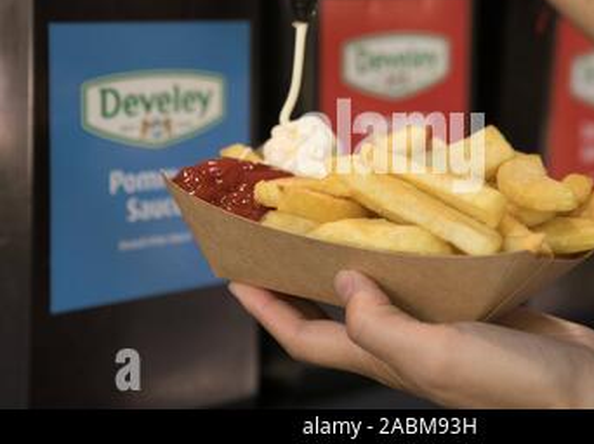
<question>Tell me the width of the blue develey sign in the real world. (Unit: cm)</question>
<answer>Roughly 9.4 centimeters.</answer>
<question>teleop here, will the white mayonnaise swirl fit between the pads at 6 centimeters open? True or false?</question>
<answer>True.</answer>
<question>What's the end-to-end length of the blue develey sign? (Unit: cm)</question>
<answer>Roughly 13.9 centimeters.</answer>
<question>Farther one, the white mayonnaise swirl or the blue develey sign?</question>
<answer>The blue develey sign.</answer>
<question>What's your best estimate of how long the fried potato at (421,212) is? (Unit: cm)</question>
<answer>Roughly 6.3 centimeters.</answer>
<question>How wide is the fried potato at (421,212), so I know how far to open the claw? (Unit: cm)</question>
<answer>Roughly 1.2 centimeters.</answer>
